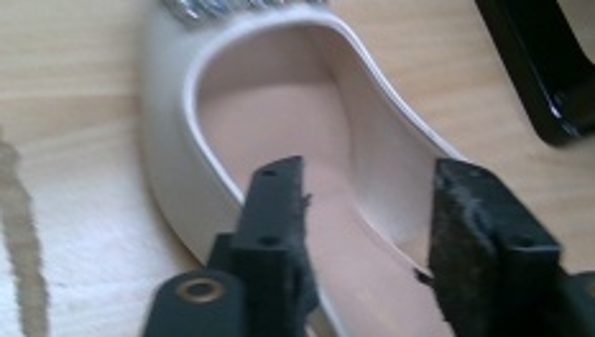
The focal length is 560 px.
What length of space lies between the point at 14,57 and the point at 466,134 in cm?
17.5

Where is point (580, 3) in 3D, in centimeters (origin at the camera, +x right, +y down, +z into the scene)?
(15.3, -8.9, 29.7)

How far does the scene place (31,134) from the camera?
0.587 ft

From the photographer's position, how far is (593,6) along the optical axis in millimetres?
300

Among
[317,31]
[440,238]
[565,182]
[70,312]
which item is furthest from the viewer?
[565,182]

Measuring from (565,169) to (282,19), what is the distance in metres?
0.156

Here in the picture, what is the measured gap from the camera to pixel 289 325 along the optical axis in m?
0.077

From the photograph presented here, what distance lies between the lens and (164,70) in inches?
6.50

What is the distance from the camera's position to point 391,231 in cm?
19.5

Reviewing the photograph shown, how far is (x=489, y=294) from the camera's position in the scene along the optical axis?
78 millimetres

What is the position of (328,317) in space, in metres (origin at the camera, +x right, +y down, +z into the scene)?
(0.007, 0.034, 0.124)

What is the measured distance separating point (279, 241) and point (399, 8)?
0.197 m

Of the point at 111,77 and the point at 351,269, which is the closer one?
the point at 351,269

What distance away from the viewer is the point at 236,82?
191 mm

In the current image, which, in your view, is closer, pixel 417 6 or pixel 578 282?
pixel 578 282

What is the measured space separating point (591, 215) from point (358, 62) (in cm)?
13.8

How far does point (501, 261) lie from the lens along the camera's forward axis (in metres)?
0.076

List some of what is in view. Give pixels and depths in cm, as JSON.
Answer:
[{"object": "cream slingback shoe", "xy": [284, 131], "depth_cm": 19.9}]
